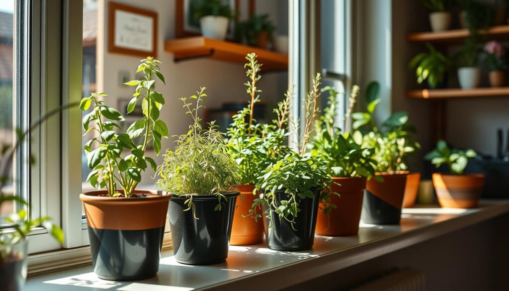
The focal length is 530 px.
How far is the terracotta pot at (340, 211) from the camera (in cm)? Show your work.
Edges: (340, 177), (340, 236)
Actual size: about 16.9 cm
Apparent size = 236 - 177 = 59 px
Distance = focal length * actual size / apparent size = 530 * 16.9 / 59 = 151.8 cm
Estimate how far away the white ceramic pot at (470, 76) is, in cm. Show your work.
Edges: (457, 77), (480, 77)
Actual size: about 10.5 cm
Apparent size = 480 - 457 = 23 px
Distance = focal length * actual size / apparent size = 530 * 10.5 / 23 = 242.0 cm
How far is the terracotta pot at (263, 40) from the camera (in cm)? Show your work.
Edges: (263, 31), (263, 48)
Actual size: about 9.4 cm
Apparent size = 48 - 31 = 17 px
Distance = focal length * actual size / apparent size = 530 * 9.4 / 17 = 293.1 cm
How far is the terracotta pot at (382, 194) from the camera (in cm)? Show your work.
Edges: (385, 172), (385, 225)
Actual size: about 17.4 cm
Apparent size = 225 - 172 = 53 px
Distance = focal length * actual size / apparent size = 530 * 17.4 / 53 = 174.0 cm
